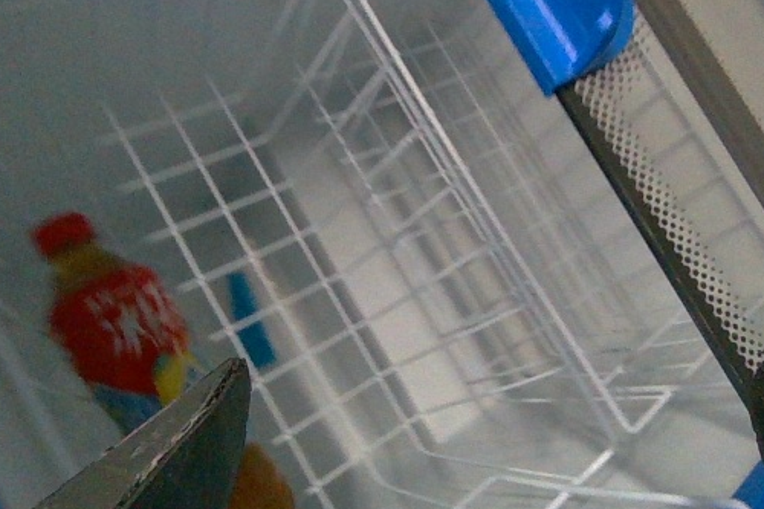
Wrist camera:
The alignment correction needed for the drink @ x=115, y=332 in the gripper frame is 19.2 cm to the left and 14.0 cm down.
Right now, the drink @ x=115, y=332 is 30.5 cm from the gripper tips.
